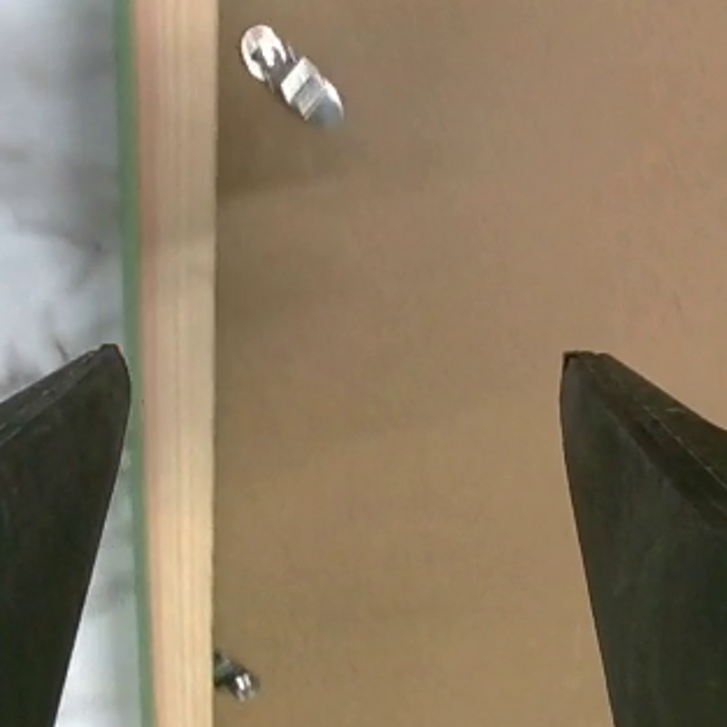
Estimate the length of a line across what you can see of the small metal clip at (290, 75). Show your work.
Actual size: about 2.6 cm
Edges: (245, 37), (341, 120)
Size in the image = sqrt((341 - 245)^2 + (120 - 37)^2) = 127 px
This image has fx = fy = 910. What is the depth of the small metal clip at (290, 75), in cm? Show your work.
Distance from the camera = focal length * actual size / size in the image = 910 * 2.6 / 127 = 18.6 cm
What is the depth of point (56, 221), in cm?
18.1
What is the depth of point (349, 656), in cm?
25.4
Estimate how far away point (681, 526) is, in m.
0.093
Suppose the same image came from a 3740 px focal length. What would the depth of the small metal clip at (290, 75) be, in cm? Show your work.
Distance from the camera = focal length * actual size / size in the image = 3740 * 2.6 / 127 = 76.6 cm
